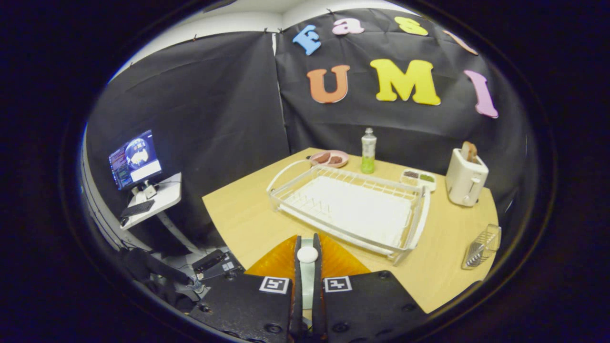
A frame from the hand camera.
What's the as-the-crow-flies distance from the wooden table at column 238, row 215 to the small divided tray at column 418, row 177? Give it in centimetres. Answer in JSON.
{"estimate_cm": 71.4}
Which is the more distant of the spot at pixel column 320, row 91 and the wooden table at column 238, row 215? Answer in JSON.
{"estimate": "spot at pixel column 320, row 91"}
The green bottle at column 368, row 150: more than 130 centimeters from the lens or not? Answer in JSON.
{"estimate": false}
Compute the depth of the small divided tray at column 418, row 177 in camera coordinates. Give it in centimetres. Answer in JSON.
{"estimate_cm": 53.9}
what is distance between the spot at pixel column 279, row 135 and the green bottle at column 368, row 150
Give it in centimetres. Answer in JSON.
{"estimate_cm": 73.4}
